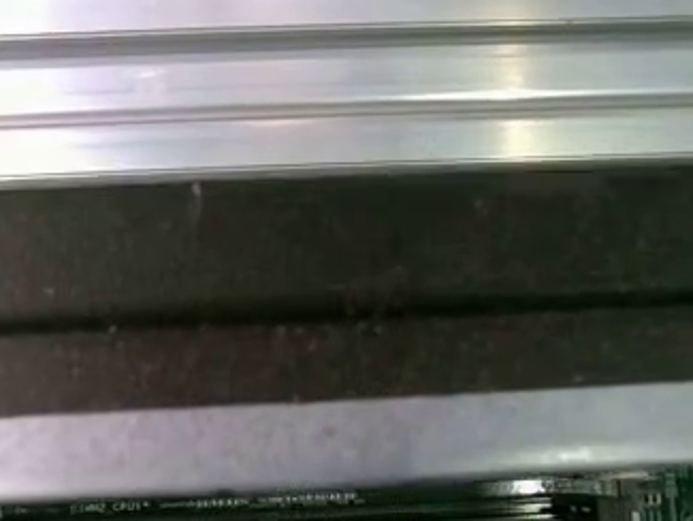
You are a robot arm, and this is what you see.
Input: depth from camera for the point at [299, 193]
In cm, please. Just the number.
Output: 5.1
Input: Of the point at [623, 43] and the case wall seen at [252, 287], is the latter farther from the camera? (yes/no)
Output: no
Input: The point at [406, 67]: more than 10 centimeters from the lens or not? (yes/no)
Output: yes
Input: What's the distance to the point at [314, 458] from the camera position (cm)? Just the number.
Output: 4.9
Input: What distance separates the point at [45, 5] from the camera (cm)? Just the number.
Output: 23.0
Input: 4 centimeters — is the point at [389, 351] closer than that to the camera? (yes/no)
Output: no
